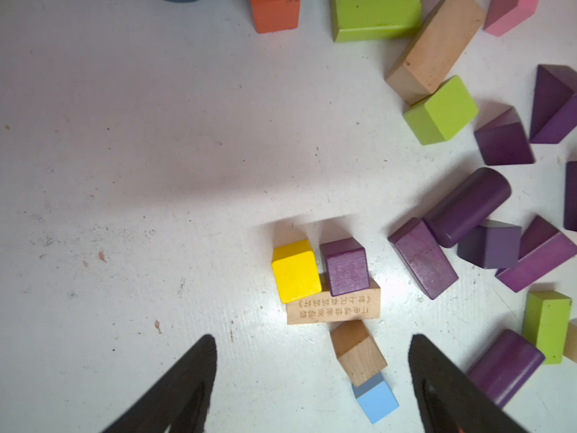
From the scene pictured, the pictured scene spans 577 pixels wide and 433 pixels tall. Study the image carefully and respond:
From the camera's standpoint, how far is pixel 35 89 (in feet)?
0.566

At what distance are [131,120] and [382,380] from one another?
265 mm

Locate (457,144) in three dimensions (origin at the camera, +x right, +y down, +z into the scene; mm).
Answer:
(136, -54, 181)

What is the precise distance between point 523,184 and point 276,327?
238mm

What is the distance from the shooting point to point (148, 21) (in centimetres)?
16.7

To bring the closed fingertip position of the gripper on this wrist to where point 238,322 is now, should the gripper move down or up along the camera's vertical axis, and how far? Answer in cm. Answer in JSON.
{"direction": "down", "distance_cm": 3.1}

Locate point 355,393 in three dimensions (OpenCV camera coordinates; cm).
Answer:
(5.8, 14.0, 20.2)

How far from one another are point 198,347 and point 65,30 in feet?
0.670

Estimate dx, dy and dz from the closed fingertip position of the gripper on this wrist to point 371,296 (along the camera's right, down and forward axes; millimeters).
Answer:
(56, 9, 89)

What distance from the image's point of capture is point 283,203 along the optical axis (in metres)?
0.187

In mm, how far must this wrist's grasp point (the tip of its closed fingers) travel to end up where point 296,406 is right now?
159

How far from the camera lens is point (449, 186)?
18.6 centimetres

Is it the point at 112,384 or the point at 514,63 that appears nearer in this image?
the point at 514,63

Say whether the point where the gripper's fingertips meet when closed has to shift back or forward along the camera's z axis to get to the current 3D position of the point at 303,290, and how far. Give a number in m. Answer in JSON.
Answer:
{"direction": "forward", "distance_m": 0.070}

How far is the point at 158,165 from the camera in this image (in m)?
0.181

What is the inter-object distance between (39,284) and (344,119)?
24.7 cm

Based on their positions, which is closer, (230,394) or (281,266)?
(281,266)

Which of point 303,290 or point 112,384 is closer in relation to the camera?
point 303,290

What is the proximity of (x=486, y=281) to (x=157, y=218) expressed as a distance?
0.277 m

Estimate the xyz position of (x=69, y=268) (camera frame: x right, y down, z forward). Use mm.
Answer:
(-156, 35, 191)

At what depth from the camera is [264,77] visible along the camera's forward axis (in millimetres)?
172

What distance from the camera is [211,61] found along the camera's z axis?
171 millimetres

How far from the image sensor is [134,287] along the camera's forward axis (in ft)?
0.638

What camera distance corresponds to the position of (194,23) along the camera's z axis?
16.7cm
